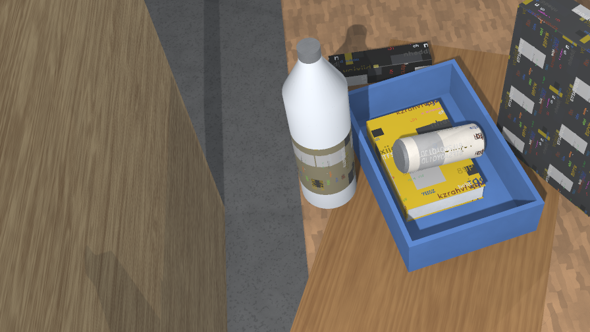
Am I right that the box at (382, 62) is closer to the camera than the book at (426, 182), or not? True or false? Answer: false
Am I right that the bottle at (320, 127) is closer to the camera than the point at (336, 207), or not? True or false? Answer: true
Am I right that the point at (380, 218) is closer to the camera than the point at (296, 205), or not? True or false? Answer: true
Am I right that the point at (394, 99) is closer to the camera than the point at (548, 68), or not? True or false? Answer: false
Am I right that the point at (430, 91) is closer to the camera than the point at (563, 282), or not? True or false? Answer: false
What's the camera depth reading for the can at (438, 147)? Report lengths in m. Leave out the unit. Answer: 1.022
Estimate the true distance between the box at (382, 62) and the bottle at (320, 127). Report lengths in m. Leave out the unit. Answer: 0.328
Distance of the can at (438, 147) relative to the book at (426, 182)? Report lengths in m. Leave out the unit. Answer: 0.056
